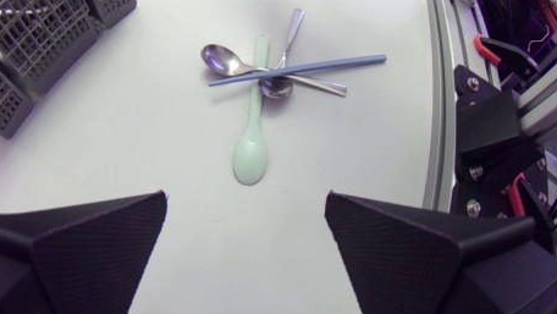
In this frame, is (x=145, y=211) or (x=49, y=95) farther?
(x=49, y=95)

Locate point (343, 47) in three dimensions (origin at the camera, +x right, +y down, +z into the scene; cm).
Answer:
(6.8, -10.8, 25.7)

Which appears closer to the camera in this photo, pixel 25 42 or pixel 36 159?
pixel 25 42

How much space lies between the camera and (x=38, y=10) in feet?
0.44

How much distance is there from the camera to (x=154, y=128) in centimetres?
20.2

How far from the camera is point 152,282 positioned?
0.542 ft

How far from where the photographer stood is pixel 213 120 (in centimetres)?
21.2

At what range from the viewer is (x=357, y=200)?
9.0 centimetres

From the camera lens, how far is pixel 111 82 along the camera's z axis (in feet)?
0.69

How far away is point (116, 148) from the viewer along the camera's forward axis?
19.2 centimetres

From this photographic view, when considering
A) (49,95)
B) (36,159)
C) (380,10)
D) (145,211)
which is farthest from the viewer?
(380,10)

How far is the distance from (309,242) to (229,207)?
0.06 metres

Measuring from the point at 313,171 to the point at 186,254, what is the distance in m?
0.11

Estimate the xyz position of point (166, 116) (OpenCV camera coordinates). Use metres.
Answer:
(-0.089, -0.032, 0.207)

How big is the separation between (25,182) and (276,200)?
0.22 m

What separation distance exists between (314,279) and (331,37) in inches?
8.74

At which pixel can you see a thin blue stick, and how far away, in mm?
[297,69], 228 mm

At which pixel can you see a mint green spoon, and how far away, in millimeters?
[252, 131], 209 millimeters

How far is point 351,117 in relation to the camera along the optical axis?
0.753 ft
